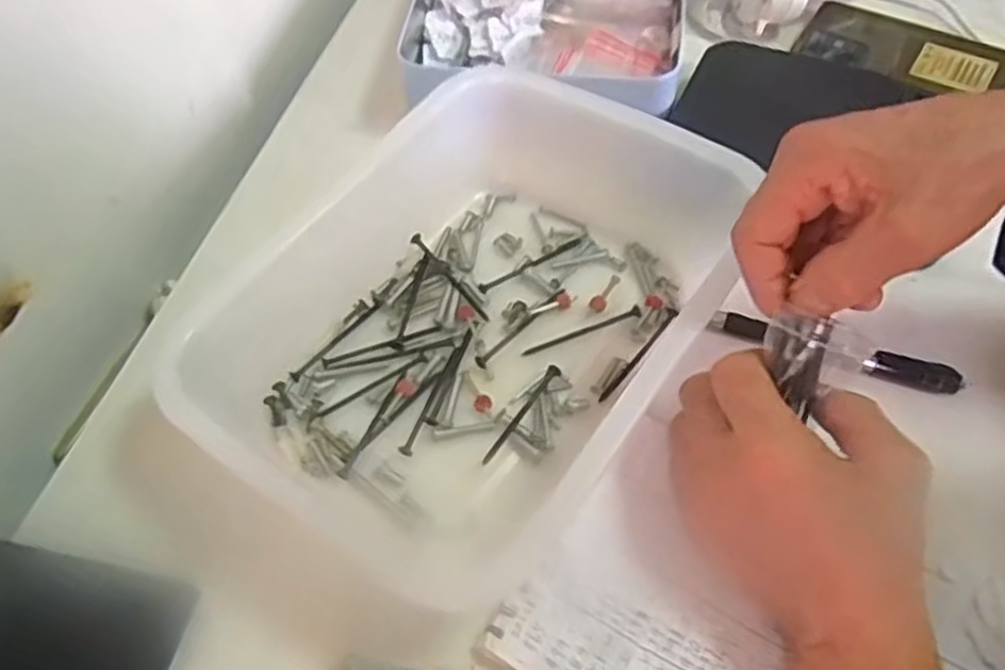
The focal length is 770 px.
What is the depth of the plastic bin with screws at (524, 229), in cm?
41.8
